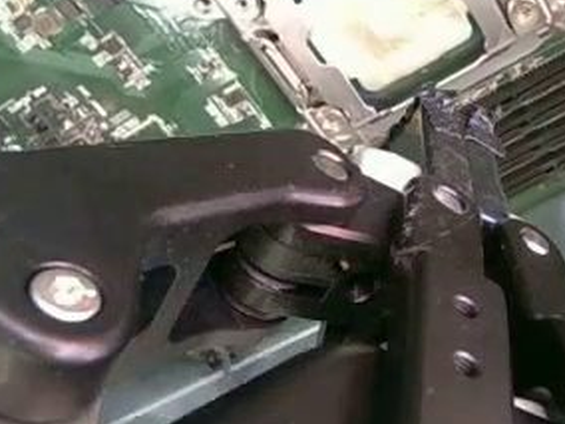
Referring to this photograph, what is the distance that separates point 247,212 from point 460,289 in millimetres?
28

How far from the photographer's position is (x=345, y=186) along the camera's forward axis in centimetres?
11.0

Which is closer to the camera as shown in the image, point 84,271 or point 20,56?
point 84,271

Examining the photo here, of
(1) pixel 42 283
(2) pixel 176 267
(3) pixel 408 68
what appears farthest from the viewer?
(3) pixel 408 68

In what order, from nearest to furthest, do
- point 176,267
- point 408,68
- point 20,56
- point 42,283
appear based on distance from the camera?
point 42,283 → point 176,267 → point 408,68 → point 20,56

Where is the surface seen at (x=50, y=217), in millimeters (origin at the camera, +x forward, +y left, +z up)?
(80, 22, -1)

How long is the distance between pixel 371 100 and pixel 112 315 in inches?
7.27

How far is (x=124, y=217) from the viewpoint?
0.085 meters

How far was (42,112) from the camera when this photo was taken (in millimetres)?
268

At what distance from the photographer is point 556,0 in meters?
0.227

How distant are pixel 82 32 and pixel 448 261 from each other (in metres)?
0.185

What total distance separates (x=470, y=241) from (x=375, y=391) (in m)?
0.039

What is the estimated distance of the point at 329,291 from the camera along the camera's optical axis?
0.112 m

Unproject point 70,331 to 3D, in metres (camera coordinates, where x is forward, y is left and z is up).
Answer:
(0.069, 0.018, -0.010)

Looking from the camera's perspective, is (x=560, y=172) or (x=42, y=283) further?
(x=560, y=172)

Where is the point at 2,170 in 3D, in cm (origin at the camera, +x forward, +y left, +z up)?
(8.3, 2.8, 0.4)

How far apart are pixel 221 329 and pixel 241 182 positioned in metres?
0.020

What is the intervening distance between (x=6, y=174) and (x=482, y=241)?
7.2 cm

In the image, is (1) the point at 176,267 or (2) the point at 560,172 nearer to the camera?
(1) the point at 176,267

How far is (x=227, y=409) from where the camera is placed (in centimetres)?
7.4

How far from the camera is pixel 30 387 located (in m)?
0.069

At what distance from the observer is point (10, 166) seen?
0.084 m

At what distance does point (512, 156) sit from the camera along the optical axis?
257 mm
